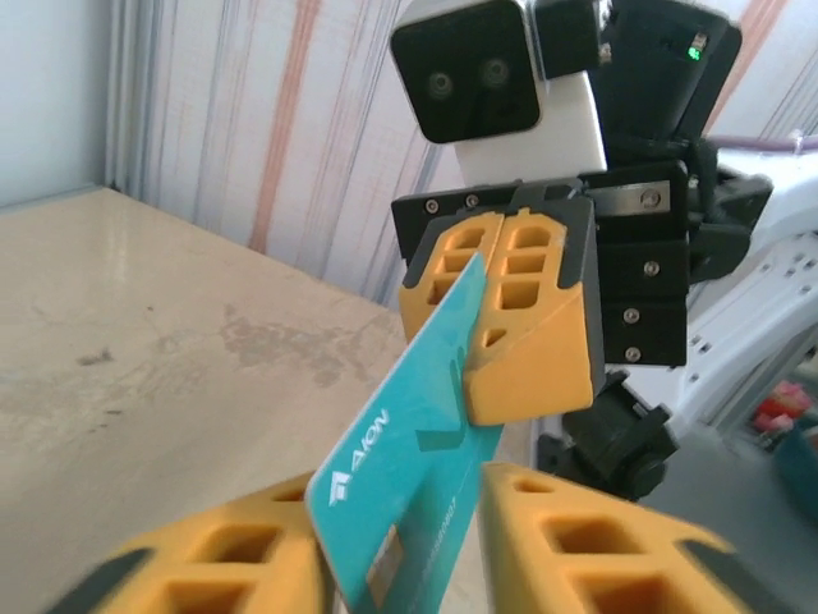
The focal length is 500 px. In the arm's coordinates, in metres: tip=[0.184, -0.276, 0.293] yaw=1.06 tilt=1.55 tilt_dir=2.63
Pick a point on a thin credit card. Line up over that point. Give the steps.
Thin credit card: at (393, 495)
Going straight down, the gripper lands at: (408, 485)
Gap right in the picture ~ -0.005 m
Gap up in the picture ~ -0.008 m
Picture right, in the arm's axes = (cos(yaw), sin(yaw)) = (cos(1.06), sin(1.06)) = (0.489, 0.872)
Picture up, in the arm's axes = (-sin(yaw), cos(yaw)) = (-0.872, 0.489)
Move = gap right * picture right + gap up * picture up = -0.005 * (0.489, 0.872) + (-0.008) * (-0.872, 0.489) = (0.005, -0.008) m
Target = tip + move = (0.184, -0.276) + (0.005, -0.008) = (0.189, -0.284) m
Length of the move = sqrt(0.005**2 + (-0.008)**2) = 0.009 m
Lined up before moving (within 0.02 m)? 0.009 < 0.02, so yes
